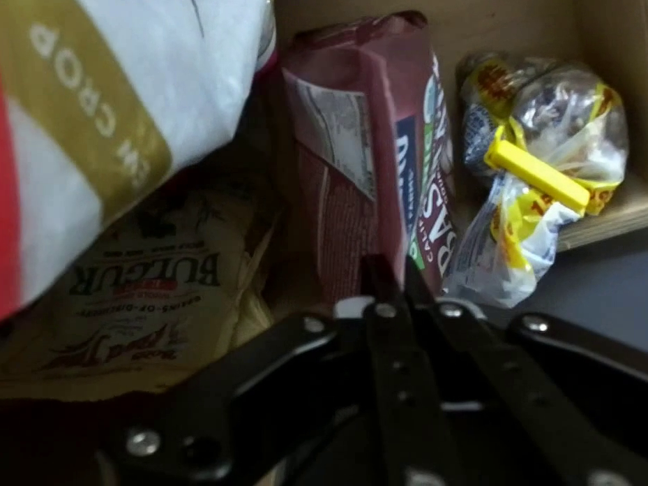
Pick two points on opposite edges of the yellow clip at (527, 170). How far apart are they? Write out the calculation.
Actual size ≈ 5.6 cm
Opposite edges: (491, 143), (584, 212)
Size in the image = √((584 - 491)² + (212 - 143)²) = 116 px
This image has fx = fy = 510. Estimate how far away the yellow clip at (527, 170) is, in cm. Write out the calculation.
Depth = focal length · actual size / size in the image = 510 · 5.6 / 116 = 24.6 cm
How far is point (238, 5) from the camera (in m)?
0.189
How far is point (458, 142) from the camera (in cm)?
32.7
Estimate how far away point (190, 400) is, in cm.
9.5
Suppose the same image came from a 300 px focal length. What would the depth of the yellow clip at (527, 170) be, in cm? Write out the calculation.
Depth = focal length · actual size / size in the image = 300 · 5.6 / 116 = 14.5 cm
